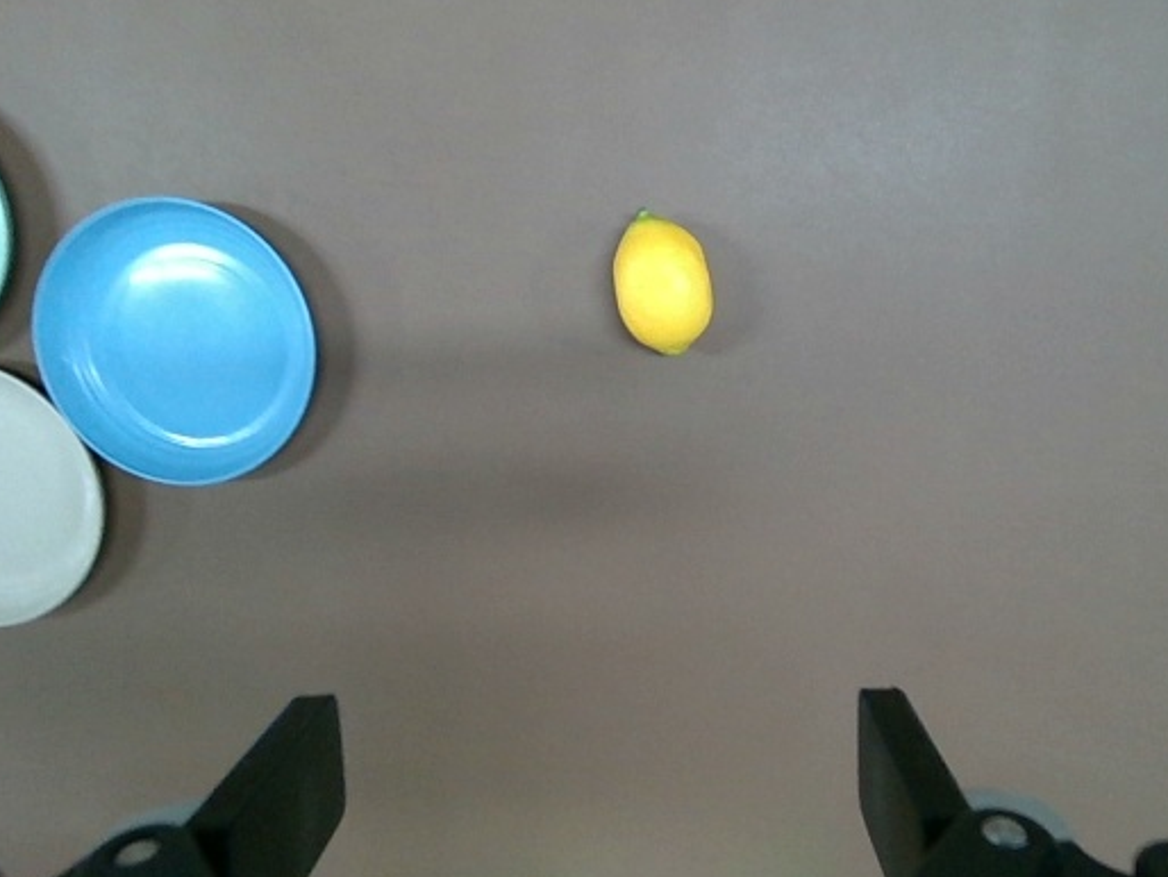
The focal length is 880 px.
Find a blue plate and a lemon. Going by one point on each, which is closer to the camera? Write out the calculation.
Blue plate: pixel (171, 316), depth ≈ 60.8 cm
Lemon: pixel (662, 276), depth ≈ 53.2 cm
Comparison: 53.2 < 60.8
Closer to the camera: lemon
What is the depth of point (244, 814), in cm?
11.4
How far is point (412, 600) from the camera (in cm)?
64.4
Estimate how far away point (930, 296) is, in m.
0.580
